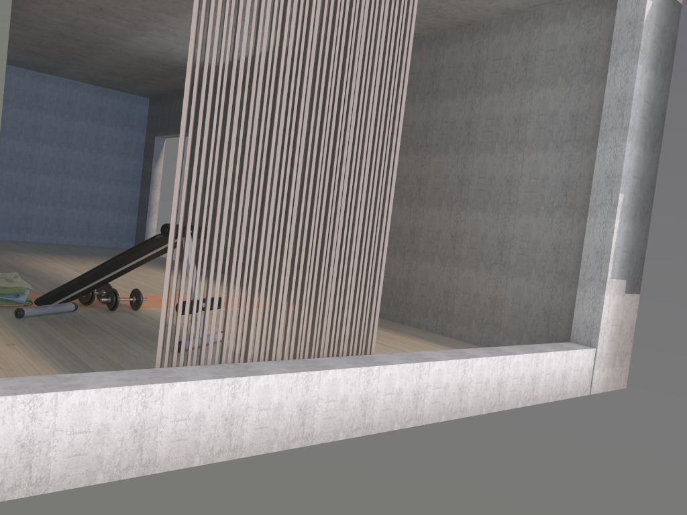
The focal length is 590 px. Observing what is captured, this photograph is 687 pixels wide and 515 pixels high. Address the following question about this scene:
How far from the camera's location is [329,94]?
2.57 metres

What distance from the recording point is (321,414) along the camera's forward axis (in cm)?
245

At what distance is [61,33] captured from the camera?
7.16 m

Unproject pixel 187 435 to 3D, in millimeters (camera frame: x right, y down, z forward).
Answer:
(-542, 619, 2067)

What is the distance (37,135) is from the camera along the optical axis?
384 inches

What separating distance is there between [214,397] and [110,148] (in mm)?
9472

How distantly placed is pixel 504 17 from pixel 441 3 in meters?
0.57

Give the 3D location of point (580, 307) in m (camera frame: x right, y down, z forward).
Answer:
(1.59, 0.34, 4.00)

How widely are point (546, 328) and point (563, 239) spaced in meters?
0.69

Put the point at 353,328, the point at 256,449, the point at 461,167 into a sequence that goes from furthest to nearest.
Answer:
the point at 461,167
the point at 353,328
the point at 256,449

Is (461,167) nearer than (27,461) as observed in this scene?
No

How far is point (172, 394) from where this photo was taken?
201cm

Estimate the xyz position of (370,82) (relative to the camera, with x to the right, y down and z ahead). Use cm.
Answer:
(12, -79, 271)

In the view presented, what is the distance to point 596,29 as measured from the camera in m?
4.37

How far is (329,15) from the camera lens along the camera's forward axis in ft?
8.21

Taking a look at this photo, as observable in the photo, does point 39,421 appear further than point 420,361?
No

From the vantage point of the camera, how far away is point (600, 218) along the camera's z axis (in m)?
3.93

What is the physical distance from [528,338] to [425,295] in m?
1.13

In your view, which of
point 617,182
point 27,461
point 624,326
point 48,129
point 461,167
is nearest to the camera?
point 27,461

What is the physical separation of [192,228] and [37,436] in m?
2.16

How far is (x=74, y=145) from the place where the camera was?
10132 mm

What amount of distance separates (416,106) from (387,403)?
12.2ft
